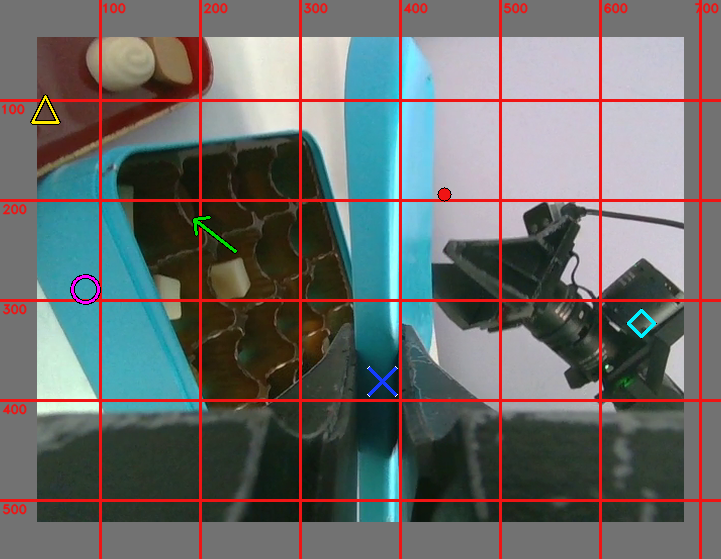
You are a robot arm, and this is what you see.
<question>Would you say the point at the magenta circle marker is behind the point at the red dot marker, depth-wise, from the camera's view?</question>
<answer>no</answer>
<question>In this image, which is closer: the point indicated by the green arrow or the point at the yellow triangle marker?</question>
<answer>the point at the yellow triangle marker</answer>
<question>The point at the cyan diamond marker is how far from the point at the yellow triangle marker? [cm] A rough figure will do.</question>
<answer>about 45 cm</answer>
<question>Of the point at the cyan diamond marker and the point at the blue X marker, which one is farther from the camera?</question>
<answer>the point at the cyan diamond marker</answer>
